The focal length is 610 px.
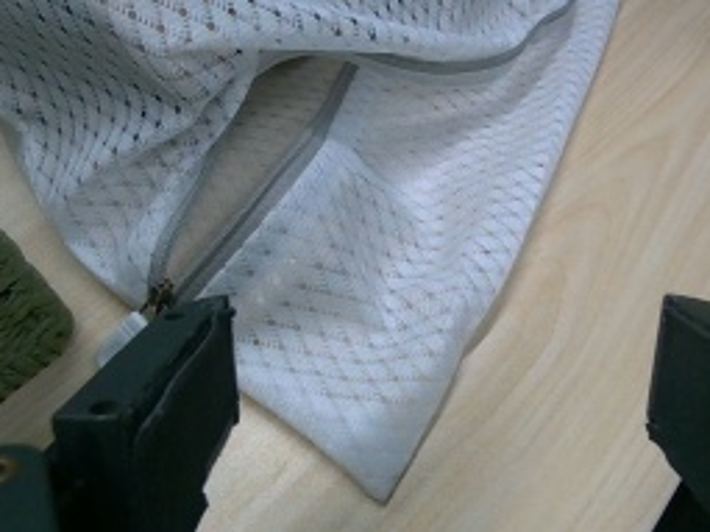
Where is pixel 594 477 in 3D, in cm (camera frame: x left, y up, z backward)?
(-6.4, -5.7, -15.5)

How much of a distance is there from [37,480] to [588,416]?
143mm

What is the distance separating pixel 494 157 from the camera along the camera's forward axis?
209 millimetres

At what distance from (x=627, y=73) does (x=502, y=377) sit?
14.9 centimetres

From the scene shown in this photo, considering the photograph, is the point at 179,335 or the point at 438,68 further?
the point at 438,68

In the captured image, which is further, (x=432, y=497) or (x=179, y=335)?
(x=432, y=497)

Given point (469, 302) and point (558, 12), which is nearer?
point (469, 302)

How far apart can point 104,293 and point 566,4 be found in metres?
0.217

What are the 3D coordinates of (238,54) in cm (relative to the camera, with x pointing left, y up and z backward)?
(3.3, 6.0, -17.8)

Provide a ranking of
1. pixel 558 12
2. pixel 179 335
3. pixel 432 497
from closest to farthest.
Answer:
pixel 179 335 → pixel 432 497 → pixel 558 12

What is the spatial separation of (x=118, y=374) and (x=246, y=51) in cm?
12.6

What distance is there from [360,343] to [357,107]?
0.317ft

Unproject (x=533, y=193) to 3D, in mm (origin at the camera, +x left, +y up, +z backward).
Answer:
(-58, 24, -195)

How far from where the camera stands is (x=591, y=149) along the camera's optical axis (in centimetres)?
21.9

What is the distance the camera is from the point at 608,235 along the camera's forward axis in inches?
7.79

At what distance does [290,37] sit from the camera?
0.183 meters

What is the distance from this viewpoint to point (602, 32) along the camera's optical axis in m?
0.250

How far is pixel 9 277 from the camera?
14.5 cm

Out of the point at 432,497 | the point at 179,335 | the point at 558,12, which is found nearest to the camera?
the point at 179,335

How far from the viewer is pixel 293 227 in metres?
0.177

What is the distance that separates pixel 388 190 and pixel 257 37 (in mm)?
60

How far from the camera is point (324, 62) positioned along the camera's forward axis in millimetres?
239

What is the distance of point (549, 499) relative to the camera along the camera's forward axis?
0.152 metres
